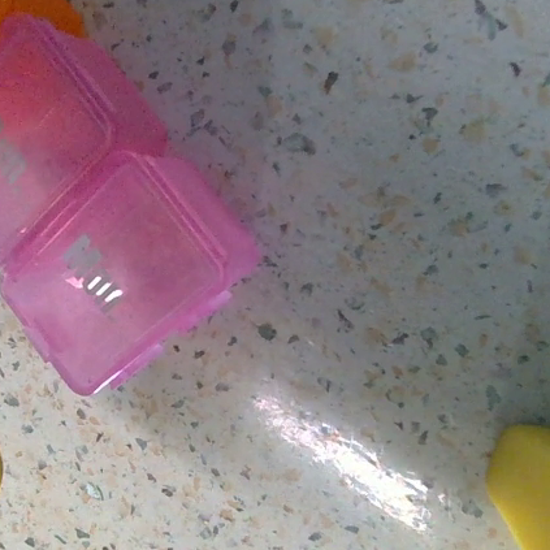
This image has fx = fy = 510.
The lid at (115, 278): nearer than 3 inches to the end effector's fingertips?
yes
